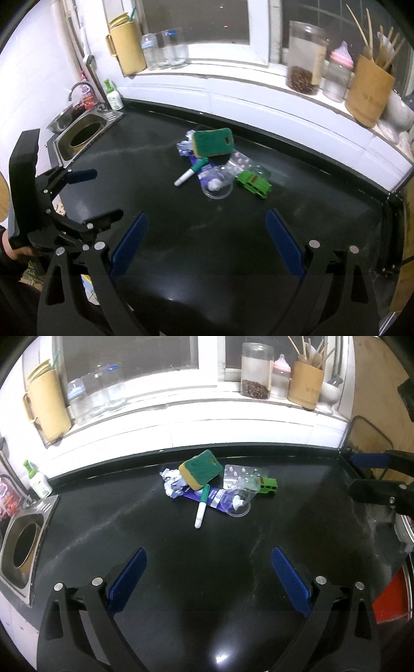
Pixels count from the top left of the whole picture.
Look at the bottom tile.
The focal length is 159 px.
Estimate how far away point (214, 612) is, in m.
0.205
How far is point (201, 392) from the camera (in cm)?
37.1
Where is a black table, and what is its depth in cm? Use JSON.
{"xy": [233, 543], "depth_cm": 28.2}
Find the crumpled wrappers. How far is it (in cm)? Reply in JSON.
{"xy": [172, 485], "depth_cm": 31.5}
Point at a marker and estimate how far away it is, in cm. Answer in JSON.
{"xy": [201, 509], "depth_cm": 31.3}
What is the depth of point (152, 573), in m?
0.245
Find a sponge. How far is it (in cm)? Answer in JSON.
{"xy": [201, 472], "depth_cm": 33.3}
